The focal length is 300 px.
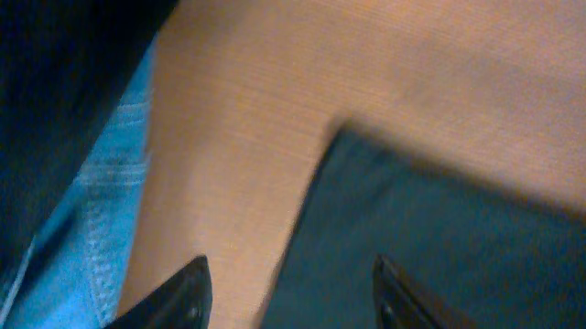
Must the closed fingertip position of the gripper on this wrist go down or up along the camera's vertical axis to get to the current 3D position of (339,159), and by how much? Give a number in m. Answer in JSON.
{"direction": "up", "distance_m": 0.038}

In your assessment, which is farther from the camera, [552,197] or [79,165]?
[552,197]

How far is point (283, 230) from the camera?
0.212 m

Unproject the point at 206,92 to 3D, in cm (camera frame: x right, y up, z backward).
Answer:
(-6.0, 4.9, -20.2)

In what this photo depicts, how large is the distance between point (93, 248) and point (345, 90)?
0.628 feet

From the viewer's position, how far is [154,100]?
0.660ft

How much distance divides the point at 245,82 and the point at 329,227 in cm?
11.6

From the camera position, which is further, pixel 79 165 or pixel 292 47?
pixel 292 47

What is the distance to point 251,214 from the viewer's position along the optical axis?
210 millimetres

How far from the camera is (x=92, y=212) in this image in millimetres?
182

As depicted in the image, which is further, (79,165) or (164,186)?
(164,186)

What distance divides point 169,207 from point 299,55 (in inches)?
5.46

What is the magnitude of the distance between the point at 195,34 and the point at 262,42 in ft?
0.147

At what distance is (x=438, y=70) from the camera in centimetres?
20.6

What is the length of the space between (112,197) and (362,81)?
18.0 centimetres

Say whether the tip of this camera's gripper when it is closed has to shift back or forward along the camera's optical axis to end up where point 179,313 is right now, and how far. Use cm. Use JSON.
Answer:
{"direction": "back", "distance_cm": 2.6}

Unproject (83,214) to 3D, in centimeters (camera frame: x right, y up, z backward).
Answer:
(-12.9, -3.0, -18.0)

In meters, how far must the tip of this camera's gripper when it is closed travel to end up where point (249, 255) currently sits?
0.125

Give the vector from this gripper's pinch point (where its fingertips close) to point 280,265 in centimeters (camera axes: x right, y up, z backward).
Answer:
(-0.9, -3.9, -11.9)

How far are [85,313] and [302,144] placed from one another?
173 millimetres

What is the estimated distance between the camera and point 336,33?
20.1 cm

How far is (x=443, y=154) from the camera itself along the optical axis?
0.211 meters

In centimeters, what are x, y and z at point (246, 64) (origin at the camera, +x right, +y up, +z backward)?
(-3.2, 6.8, -20.1)

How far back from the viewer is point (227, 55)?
0.656ft

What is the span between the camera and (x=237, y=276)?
0.702 feet
